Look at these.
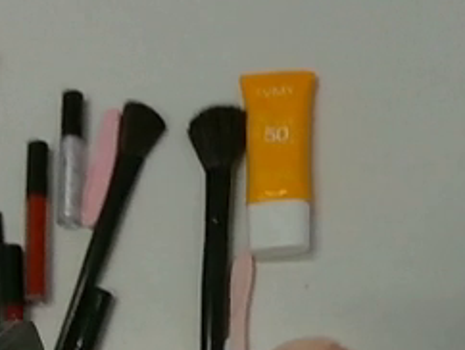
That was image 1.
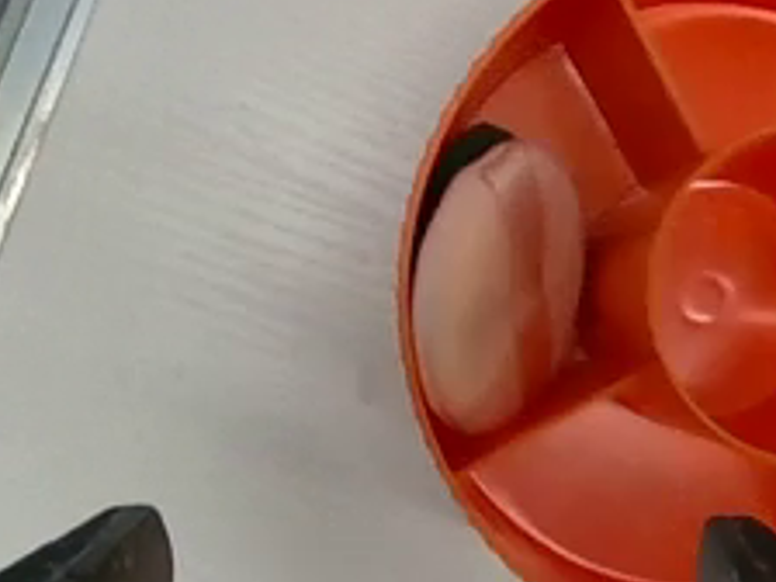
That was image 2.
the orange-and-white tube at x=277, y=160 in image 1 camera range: 419 millimetres
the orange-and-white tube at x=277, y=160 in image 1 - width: 36 millimetres
